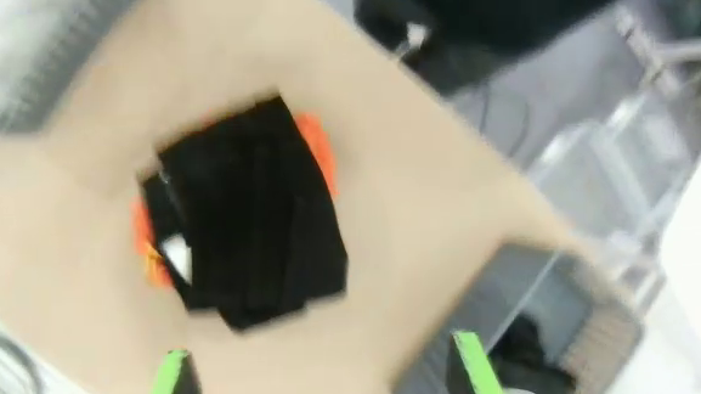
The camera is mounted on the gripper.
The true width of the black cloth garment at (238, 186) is 141 millimeters.
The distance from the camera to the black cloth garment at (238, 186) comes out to 379 millimeters.
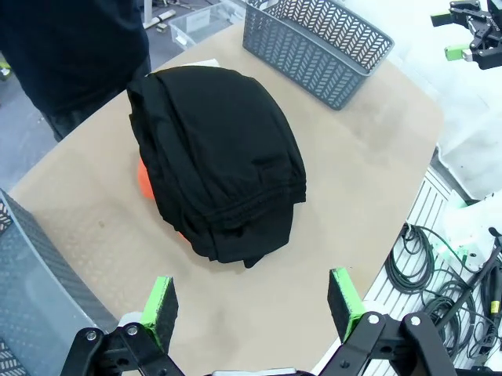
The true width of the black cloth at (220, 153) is 192 millimeters.
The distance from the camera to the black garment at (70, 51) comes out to 477 millimeters.
